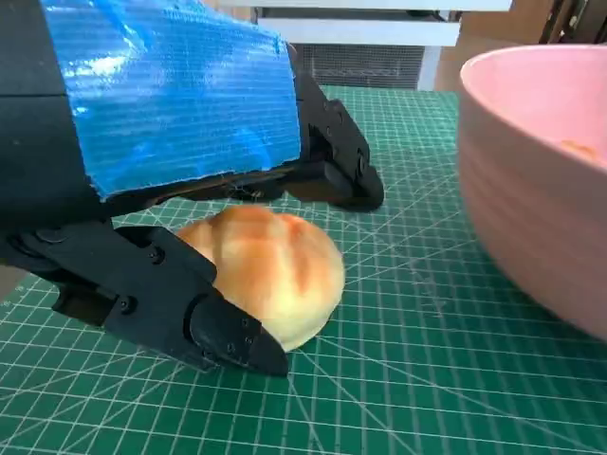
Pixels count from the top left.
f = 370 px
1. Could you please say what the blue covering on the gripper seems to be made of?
Blue adhesive tape
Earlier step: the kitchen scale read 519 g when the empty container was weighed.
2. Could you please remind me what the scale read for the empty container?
519 g
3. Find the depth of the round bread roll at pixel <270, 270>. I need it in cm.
approx. 13.0 cm
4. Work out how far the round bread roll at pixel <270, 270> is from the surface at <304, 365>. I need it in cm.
approx. 5.0 cm
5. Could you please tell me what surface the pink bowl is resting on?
The pink bowl is resting on a green cutting mat with grid lines.
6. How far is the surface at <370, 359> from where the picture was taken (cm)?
approx. 15.7 cm
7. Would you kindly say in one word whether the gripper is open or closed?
Open
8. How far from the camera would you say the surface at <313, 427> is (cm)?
approx. 13.4 cm
